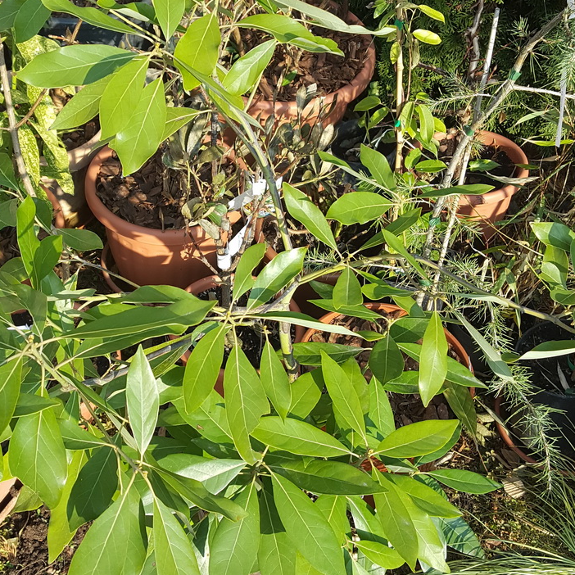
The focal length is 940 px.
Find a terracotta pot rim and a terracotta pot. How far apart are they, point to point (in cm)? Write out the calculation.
Terracotta pot rim: pixel (129, 226), depth ~ 140.9 cm
Terracotta pot: pixel (150, 242), depth ~ 141.2 cm
Offset in the image plane ~ 4.0 cm
Depth offset = 141.2 - 140.9 = 0.3 cm
Distance = sqrt(offset in the image plane**2 + depth offset**2) = sqrt(4.0**2 + 0.3**2) = 4.0 cm
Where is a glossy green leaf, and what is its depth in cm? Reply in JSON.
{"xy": [98, 566], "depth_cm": 79.7}
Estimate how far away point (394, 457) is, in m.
0.932
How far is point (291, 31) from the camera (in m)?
0.890
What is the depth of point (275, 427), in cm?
89.5
